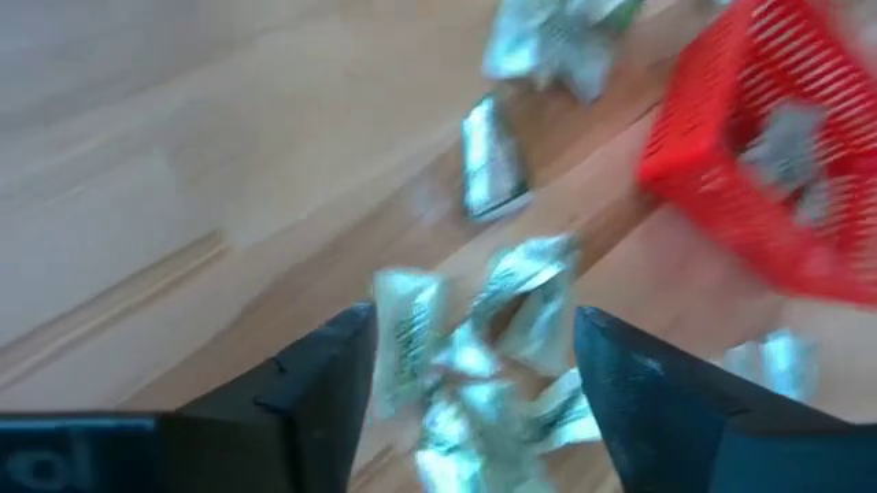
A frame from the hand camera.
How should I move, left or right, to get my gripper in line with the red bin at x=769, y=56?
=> That's right.
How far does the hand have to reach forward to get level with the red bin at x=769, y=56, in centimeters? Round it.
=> Looks like 15 cm.
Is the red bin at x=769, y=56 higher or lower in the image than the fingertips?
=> In the image, the red bin at x=769, y=56 appears higher than the fingertips.
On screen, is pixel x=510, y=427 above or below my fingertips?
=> Pixel x=510, y=427 appears below the fingertips in the photo.
